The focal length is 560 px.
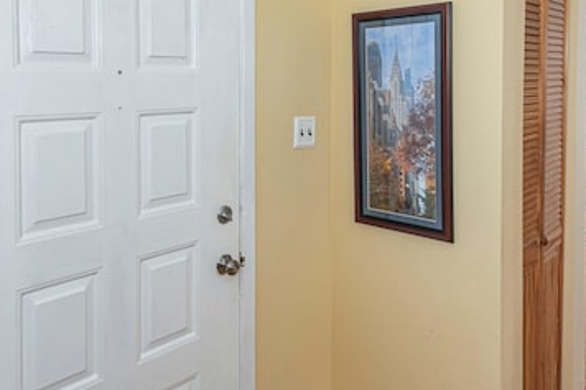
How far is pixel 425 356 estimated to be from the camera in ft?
6.77

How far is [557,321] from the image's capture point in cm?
236

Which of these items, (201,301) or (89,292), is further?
(201,301)

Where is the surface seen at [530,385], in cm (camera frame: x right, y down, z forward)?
(89, 71, 215)

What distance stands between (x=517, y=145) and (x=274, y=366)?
1177 millimetres

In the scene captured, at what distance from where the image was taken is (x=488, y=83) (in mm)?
1744

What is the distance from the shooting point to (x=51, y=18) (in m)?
1.39

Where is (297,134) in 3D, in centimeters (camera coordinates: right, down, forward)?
(2, -23, 209)

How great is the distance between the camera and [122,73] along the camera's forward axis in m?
1.54

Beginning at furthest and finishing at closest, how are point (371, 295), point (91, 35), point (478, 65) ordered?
1. point (371, 295)
2. point (478, 65)
3. point (91, 35)

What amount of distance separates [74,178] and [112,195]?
12cm

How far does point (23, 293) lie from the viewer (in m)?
1.45

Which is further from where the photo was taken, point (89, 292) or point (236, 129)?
point (236, 129)

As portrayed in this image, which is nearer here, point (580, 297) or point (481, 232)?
point (481, 232)

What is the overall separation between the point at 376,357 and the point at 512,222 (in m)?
0.78

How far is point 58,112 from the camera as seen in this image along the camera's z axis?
4.70 ft

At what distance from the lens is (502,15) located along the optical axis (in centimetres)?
167

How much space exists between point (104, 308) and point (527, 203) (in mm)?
1456

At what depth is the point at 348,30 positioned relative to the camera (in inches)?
83.2

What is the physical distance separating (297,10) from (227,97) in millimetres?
471

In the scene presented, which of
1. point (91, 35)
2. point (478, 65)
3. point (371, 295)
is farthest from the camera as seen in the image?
point (371, 295)

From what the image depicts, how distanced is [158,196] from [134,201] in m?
0.08

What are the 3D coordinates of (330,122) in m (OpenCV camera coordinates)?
(0.15, -0.29, 2.23)
